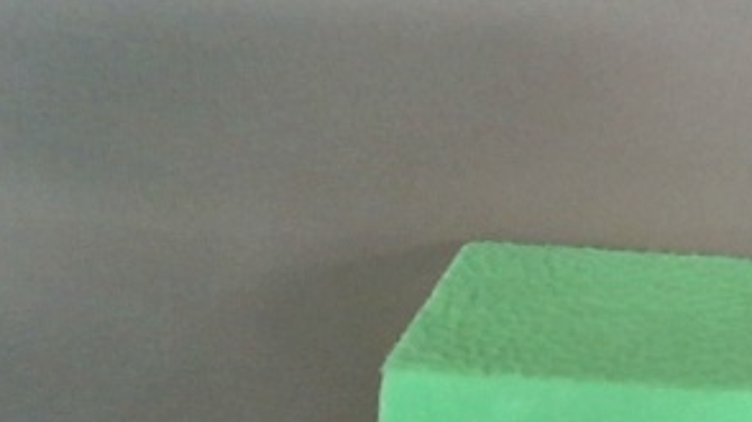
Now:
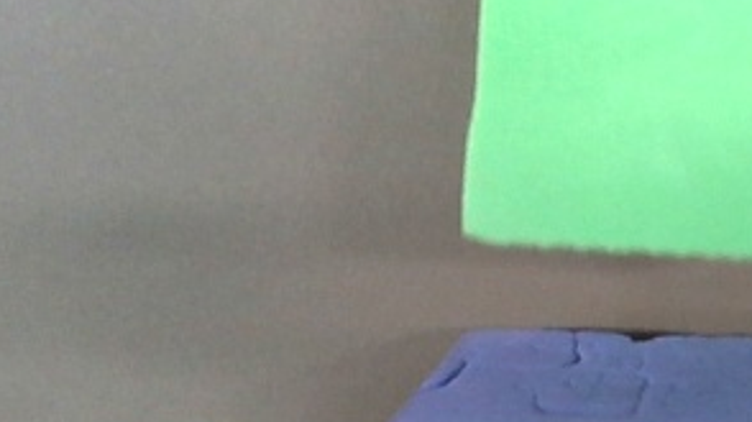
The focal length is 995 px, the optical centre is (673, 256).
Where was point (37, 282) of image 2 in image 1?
[194, 241]
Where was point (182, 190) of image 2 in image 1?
[357, 179]
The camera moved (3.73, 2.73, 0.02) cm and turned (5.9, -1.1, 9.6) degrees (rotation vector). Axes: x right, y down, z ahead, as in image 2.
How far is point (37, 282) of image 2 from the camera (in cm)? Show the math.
Same point in image 1: (194, 241)
Lens distortion: too large to triangulate
Estimated depth ≈ 19.3 cm
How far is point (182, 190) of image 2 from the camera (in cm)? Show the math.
Same point in image 1: (357, 179)
Lens distortion: small
Without the rotation = (357, 179) rotated by (-5.9, 1.1, -9.6) degrees = (378, 333)
Shift in x = 378 - 182 = 196 px
Pixels from centre = 378 - 673 = -295 px
Depth = (focal length · move right - pixels from centre · move ahead) / shift = (995 · 3.73 - (-295) · 0.02) / 196 = (3711.35 - (-5.9)) / 196 = 3717.25 / 196 = 19.0 cm
